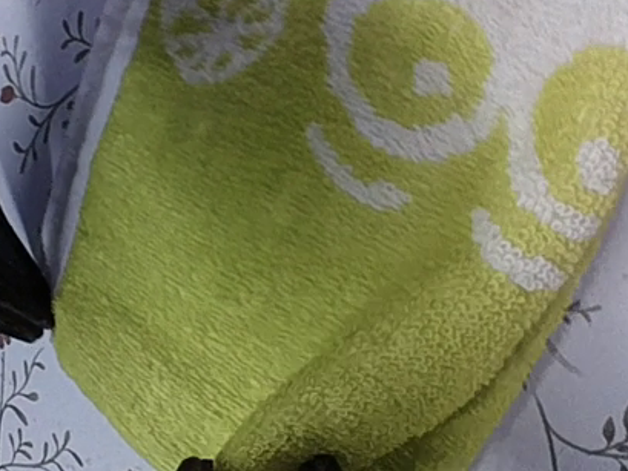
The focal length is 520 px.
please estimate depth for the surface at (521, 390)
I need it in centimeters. It's about 9 centimeters away.
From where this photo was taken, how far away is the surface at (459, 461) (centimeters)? Approximately 9 centimeters.
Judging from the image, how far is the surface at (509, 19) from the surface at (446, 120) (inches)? Somewhere around 1 inch.
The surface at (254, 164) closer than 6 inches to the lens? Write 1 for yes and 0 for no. 1
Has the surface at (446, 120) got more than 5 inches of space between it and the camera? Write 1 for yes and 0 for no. 0
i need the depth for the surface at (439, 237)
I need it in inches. 4 inches or so.
